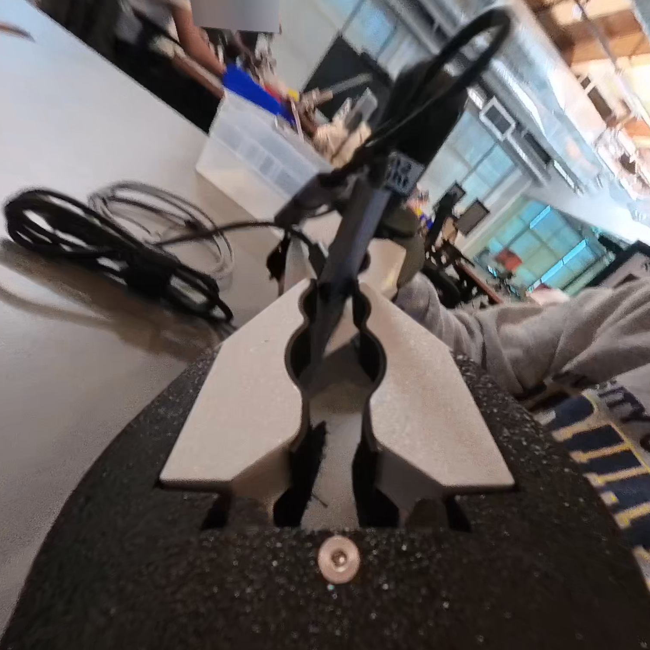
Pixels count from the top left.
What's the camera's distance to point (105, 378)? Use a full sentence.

Point (105, 378) has a depth from the camera of 16.7 centimetres.

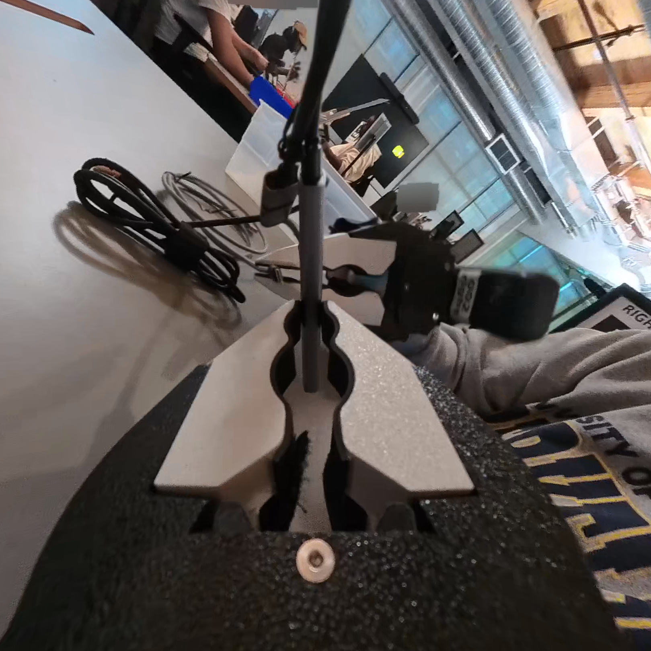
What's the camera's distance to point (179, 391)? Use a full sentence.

Point (179, 391) has a depth from the camera of 8.4 centimetres.

